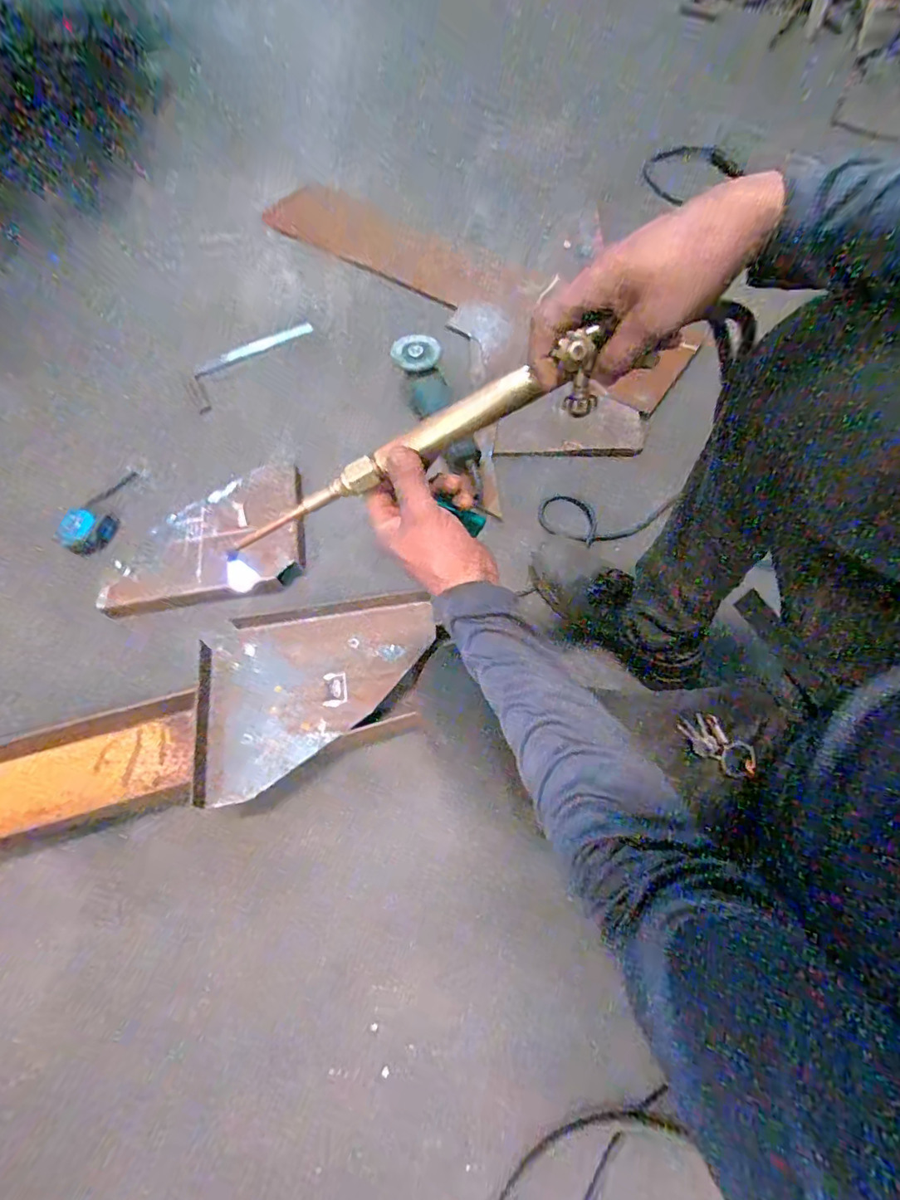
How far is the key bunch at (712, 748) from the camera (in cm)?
44.7
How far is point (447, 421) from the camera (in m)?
0.390
